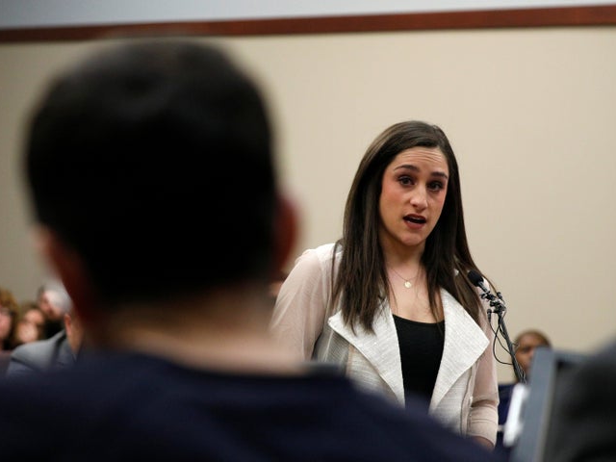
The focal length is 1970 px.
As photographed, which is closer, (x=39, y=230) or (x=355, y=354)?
(x=39, y=230)

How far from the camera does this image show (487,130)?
1181cm

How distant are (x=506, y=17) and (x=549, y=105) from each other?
1.93 ft

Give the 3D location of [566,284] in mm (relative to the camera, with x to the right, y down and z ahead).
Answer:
(1507, 312, 11495)

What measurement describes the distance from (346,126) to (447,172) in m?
7.19

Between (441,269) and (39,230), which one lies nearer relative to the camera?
(39,230)

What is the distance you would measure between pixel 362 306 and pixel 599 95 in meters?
6.89

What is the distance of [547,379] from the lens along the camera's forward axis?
2051mm

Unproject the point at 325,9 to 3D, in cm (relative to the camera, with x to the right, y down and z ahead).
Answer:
(11, -140, 1244)

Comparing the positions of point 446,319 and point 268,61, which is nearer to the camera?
point 446,319

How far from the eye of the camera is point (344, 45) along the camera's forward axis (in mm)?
12510

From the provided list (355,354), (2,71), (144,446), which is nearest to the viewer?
(144,446)

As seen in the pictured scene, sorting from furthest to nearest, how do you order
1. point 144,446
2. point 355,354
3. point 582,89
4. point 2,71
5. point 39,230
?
1. point 2,71
2. point 582,89
3. point 355,354
4. point 39,230
5. point 144,446

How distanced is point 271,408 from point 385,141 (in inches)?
154

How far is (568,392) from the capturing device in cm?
147

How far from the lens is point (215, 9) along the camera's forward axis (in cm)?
1286

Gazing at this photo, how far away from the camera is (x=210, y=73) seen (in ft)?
4.79

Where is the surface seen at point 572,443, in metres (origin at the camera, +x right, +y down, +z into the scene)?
(0.19, 0.16, 1.44)

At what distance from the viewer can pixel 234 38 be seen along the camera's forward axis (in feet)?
42.6

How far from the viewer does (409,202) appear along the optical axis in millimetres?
5127

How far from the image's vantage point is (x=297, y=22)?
41.3ft

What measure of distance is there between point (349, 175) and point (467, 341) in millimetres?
7546

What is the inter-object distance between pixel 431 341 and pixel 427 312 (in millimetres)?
169
